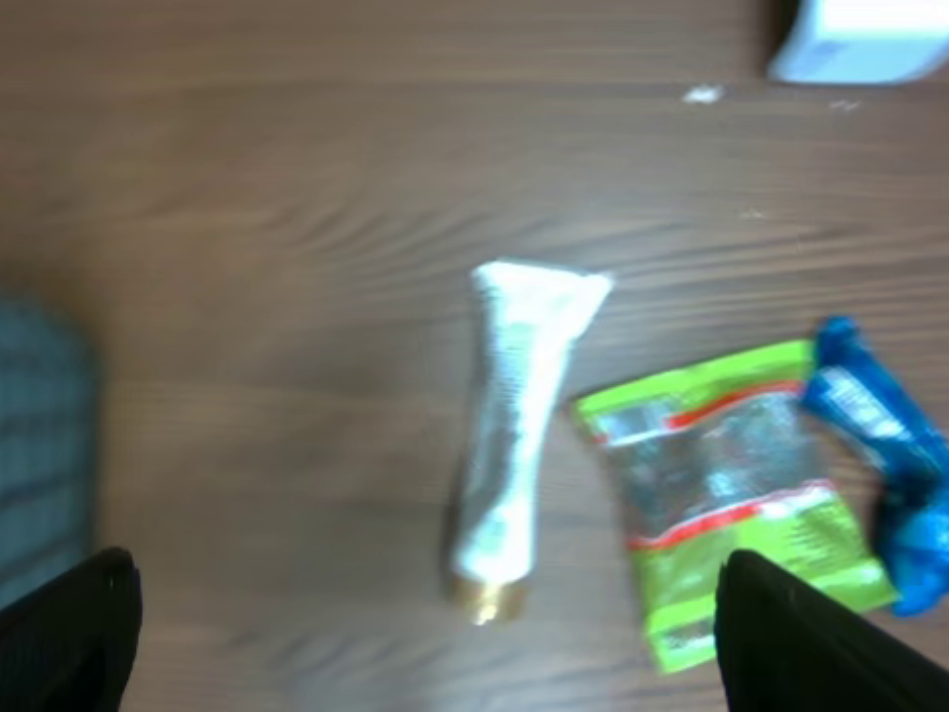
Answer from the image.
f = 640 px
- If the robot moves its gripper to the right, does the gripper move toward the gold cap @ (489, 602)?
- Yep
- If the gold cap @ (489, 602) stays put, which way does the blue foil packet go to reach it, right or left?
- Left
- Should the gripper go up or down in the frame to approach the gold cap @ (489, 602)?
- Down
